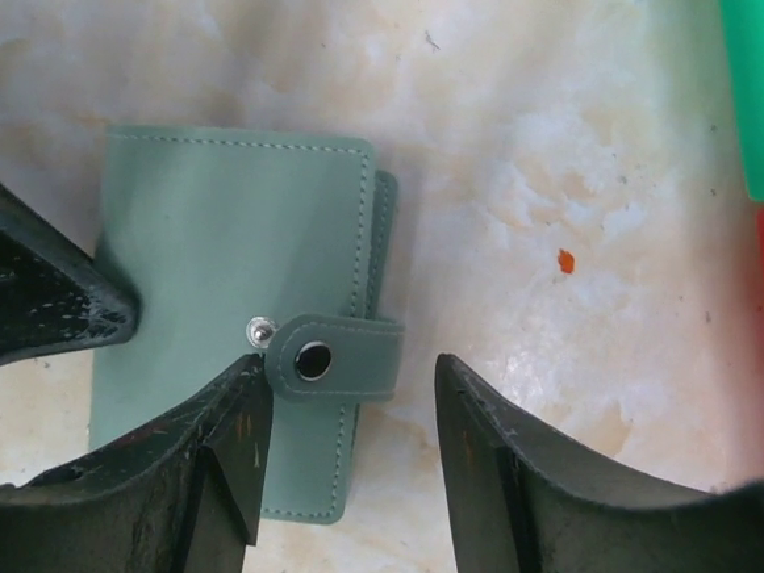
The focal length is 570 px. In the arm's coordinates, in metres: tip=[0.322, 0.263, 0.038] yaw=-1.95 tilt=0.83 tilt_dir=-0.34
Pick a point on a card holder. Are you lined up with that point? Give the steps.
Card holder: pixel (247, 212)
Spot straight below the gripper: (350, 366)
Gap right in the picture ~ -0.025 m
Gap up in the picture ~ 0.039 m
Picture right, in the arm's axes = (cos(yaw), sin(yaw)) = (cos(-1.95), sin(-1.95)) = (-0.370, -0.929)
Picture up, in the arm's axes = (-sin(yaw), cos(yaw)) = (0.929, -0.370)
Move = gap right * picture right + gap up * picture up = -0.025 * (-0.370, -0.929) + 0.039 * (0.929, -0.370) = (0.045, 0.009) m
Goal = tip + move = (0.322, 0.263) + (0.045, 0.009) = (0.367, 0.272) m
Length of the move = sqrt(0.045**2 + 0.009**2) = 0.046 m
Lined up (within 0.02 m)? 0.046 >= 0.02, so no
